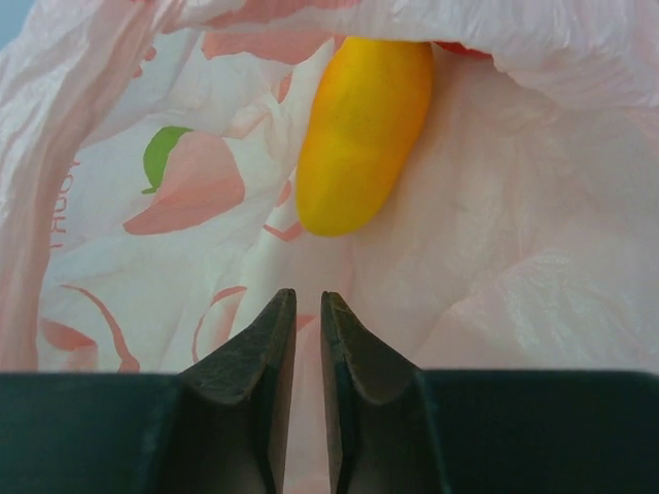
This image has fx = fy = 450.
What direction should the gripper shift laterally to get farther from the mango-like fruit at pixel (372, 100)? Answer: Left
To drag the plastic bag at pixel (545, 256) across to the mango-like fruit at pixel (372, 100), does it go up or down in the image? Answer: Up
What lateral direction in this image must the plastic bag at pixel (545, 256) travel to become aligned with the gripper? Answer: Left
